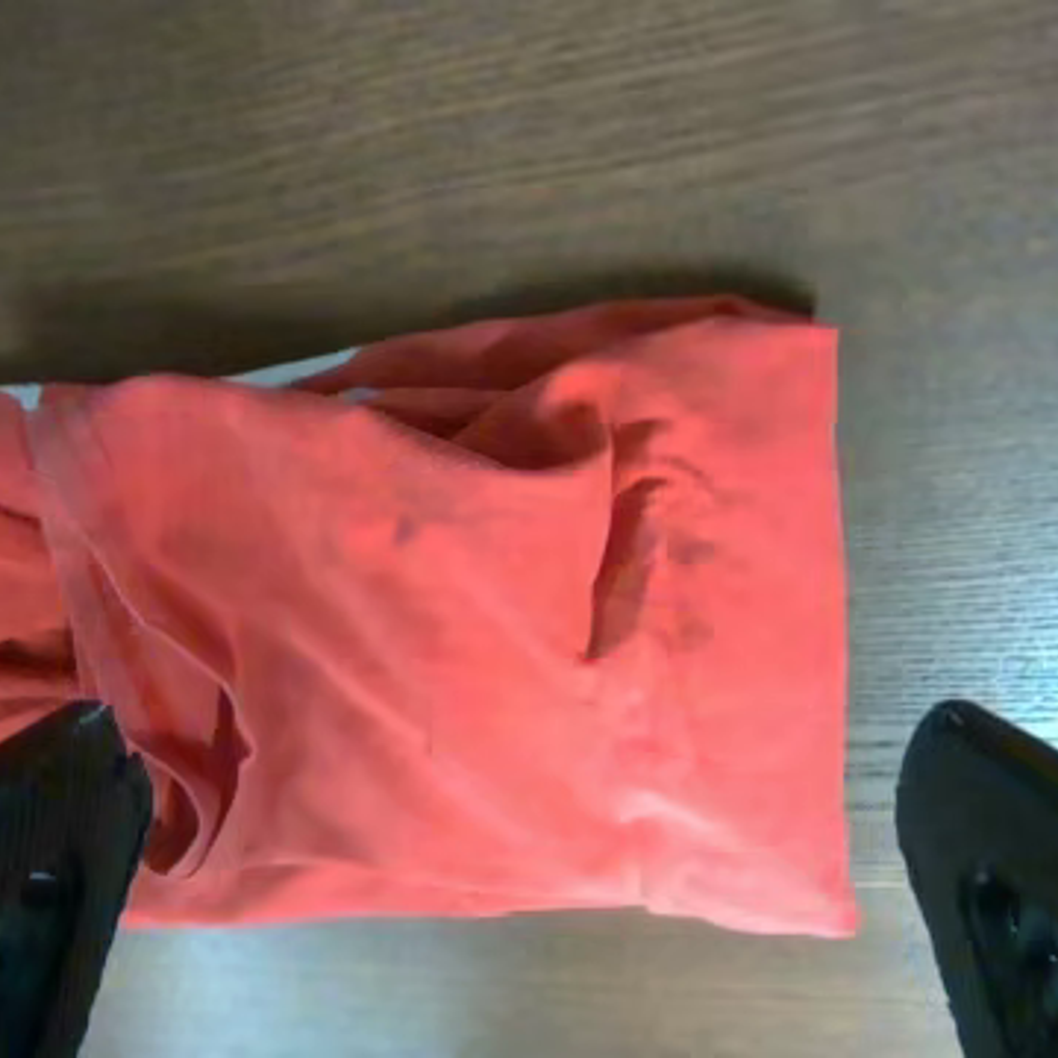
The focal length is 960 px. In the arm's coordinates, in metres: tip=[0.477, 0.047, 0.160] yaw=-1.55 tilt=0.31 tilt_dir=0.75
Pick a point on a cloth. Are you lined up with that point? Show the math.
Cloth: pixel (430, 586)
Spot straight below the gripper: (639, 568)
Gap right in the picture ≈ -0.047 m
Gap up in the picture ≈ -0.005 m
Picture right, in the arm's axes = (cos(yaw), sin(yaw)) = (cos(-1.55), sin(-1.55)) = (0.021, -1.000)
Picture up, in the arm's axes = (-sin(yaw), cos(yaw)) = (1.000, 0.021)
Move = gap right * picture right + gap up * picture up = -0.047 * (0.021, -1.000) + (-0.005) * (1.000, 0.021) = (-0.006, 0.047) m
Goal = tip + move = (0.477, 0.047) + (-0.006, 0.047) = (0.471, 0.094) m
Length of the move = sqrt((-0.006)^2 + 0.047^2) = 0.047 m
Lined up (within 0.02 m)? 0.047 >= 0.02, so no
